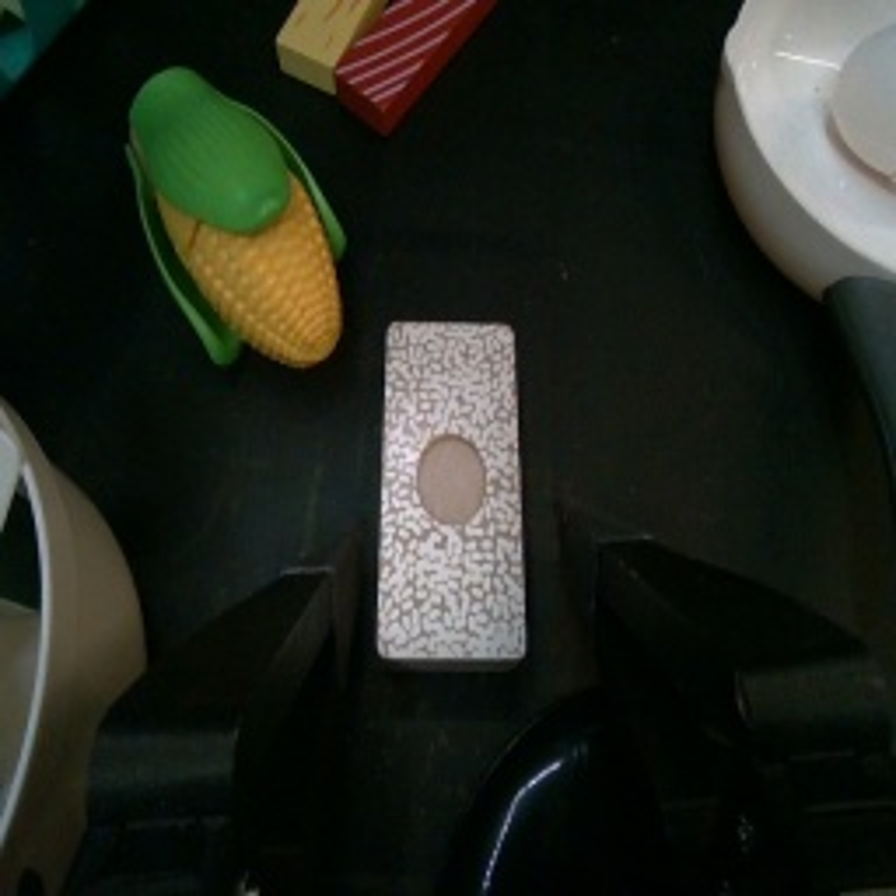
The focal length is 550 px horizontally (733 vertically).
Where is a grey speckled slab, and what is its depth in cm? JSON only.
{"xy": [453, 474], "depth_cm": 14.4}
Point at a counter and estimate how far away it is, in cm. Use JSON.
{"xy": [666, 386], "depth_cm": 17.9}
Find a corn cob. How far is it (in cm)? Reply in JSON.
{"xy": [246, 229], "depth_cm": 14.2}
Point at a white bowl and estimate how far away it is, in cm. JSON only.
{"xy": [824, 141], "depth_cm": 20.7}
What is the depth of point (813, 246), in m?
0.17
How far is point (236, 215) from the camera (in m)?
0.14
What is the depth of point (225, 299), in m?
0.15
